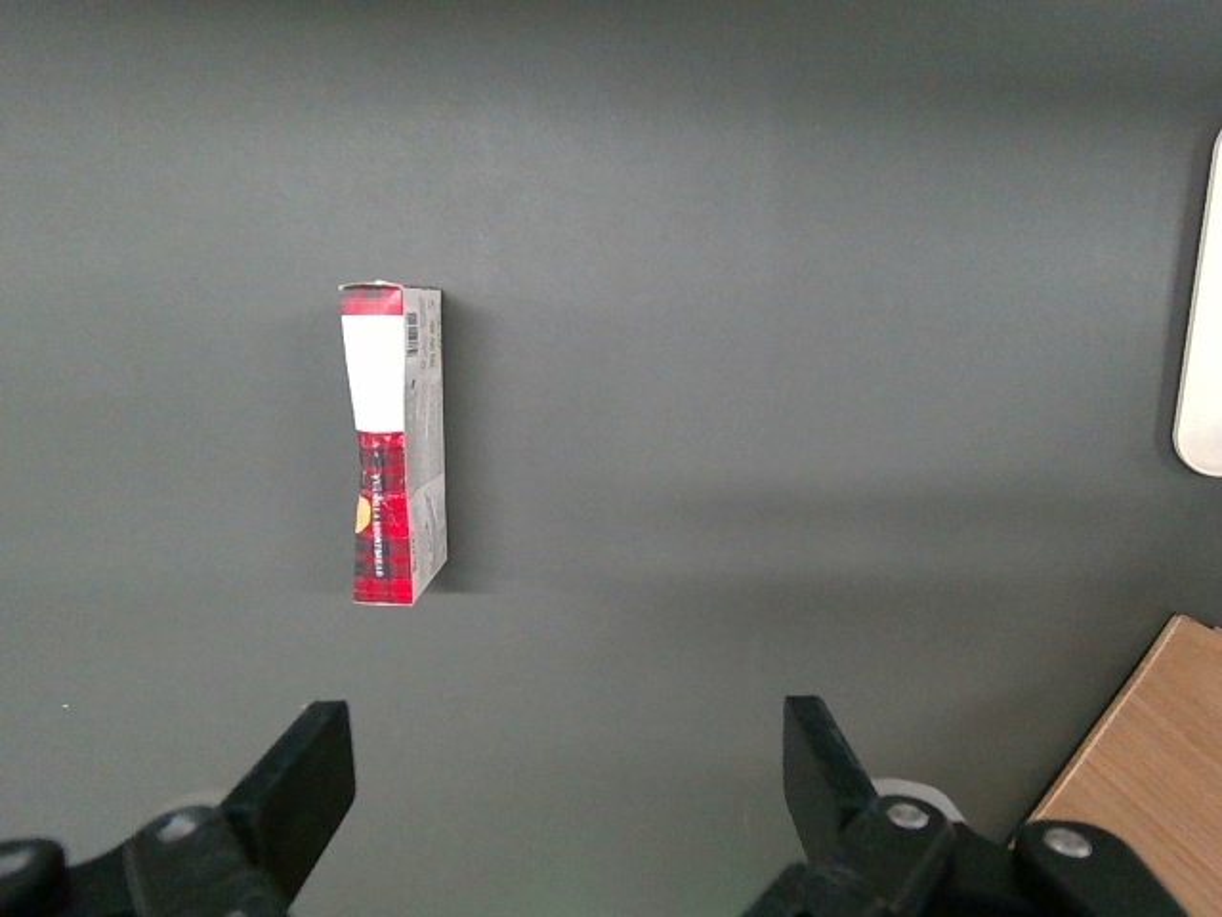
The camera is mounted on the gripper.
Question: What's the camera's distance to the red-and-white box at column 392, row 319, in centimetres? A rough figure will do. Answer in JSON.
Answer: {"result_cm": 43}

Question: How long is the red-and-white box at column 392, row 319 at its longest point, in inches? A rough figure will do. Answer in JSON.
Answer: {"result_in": 8}

